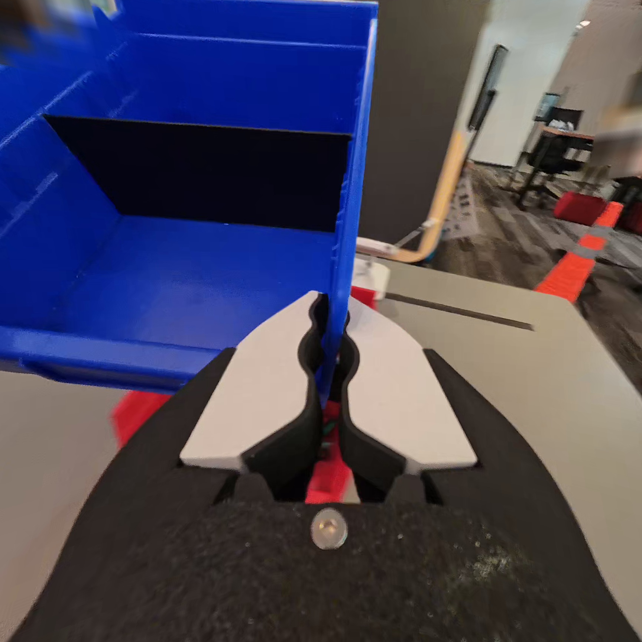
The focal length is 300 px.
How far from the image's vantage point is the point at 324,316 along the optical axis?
11.9cm

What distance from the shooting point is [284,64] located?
0.26 m

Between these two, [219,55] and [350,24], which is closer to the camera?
[350,24]

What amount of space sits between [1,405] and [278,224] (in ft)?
1.33

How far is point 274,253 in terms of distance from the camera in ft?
0.77

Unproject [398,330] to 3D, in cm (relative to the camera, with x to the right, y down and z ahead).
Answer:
(2.7, 0.3, 10.1)

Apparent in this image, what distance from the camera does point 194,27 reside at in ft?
0.83

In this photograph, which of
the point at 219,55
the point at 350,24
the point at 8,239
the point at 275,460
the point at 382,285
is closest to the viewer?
the point at 275,460

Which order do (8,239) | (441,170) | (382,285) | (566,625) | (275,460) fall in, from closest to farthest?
1. (566,625)
2. (275,460)
3. (8,239)
4. (441,170)
5. (382,285)

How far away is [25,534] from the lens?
10.94 inches

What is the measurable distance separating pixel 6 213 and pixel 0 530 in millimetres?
285

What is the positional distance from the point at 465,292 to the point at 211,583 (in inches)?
28.86

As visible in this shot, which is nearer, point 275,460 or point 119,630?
point 119,630

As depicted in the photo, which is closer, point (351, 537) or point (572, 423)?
point (351, 537)

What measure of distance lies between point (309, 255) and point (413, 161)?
1.260 ft

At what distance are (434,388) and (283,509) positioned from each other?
4.8 cm

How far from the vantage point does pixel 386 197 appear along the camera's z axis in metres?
0.51

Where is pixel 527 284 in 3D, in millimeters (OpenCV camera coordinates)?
(1547, -273, 2171)

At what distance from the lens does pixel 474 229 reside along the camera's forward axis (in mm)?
2227

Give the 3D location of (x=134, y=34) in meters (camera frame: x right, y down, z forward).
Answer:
(-0.155, -0.240, 0.258)

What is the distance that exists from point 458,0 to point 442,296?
51.1 centimetres

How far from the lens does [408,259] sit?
1.716 feet

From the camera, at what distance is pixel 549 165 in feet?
12.13
